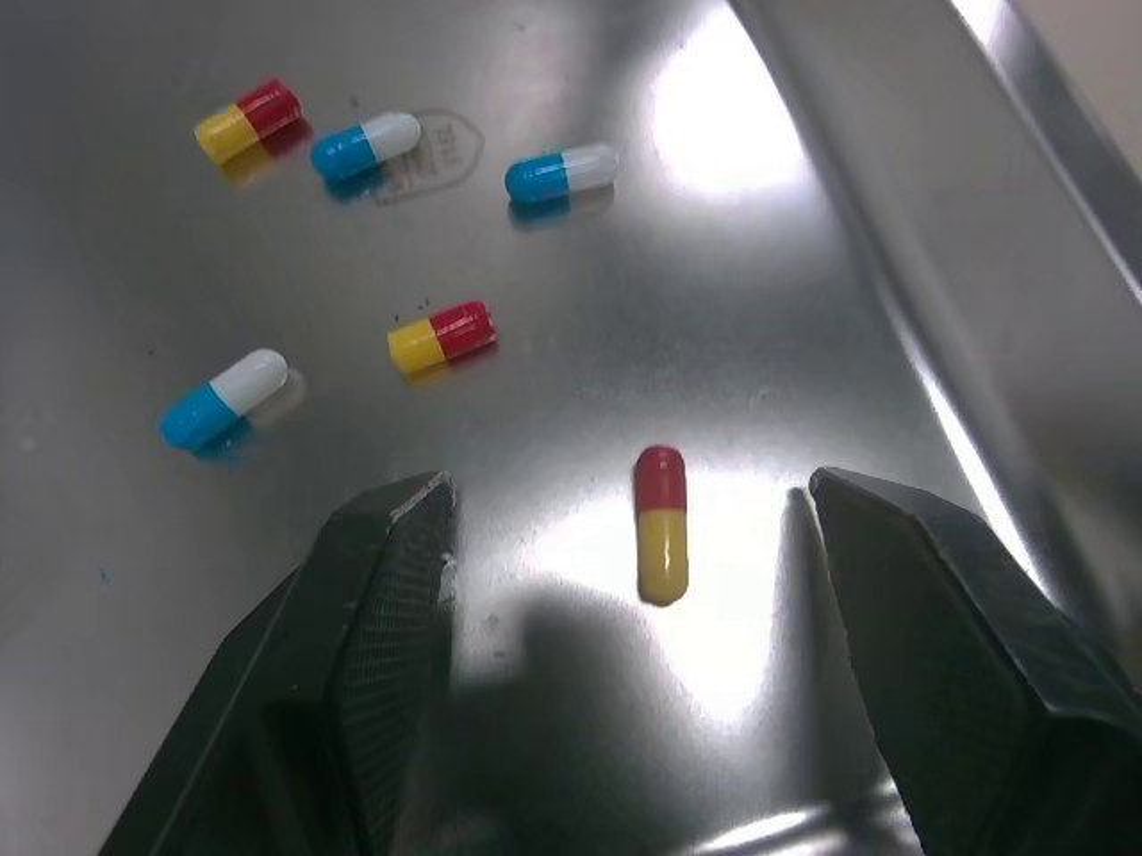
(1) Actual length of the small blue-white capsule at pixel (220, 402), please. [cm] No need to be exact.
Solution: At full length, the small blue-white capsule at pixel (220, 402) measures close to 2 centimeters.
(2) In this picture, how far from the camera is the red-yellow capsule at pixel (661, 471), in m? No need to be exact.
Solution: The red-yellow capsule at pixel (661, 471) sits 0.11 meters from the camera.
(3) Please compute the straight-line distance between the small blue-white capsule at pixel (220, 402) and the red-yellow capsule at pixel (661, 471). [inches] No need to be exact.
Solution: Between the small blue-white capsule at pixel (220, 402) and the red-yellow capsule at pixel (661, 471), the distance is 3 inches.
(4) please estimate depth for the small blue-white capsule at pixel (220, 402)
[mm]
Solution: The z-distance from the camera to the small blue-white capsule at pixel (220, 402) is 109 millimeters.
